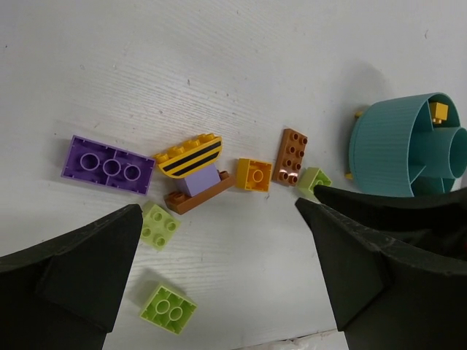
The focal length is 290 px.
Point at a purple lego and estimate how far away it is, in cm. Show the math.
Pixel: (96, 163)
Endpoints: (68, 156), (150, 178)
Apparent size = √((150 - 68)² + (178 - 156)²) = 85 px
Real size ≈ 6.2 cm
Depth = focal length · real size / apparent size = 290 · 6.2 / 85 = 21.2 cm
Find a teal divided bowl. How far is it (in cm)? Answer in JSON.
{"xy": [403, 156], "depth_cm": 32.1}
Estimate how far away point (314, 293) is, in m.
0.398
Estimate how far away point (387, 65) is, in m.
0.444
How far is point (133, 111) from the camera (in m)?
0.245
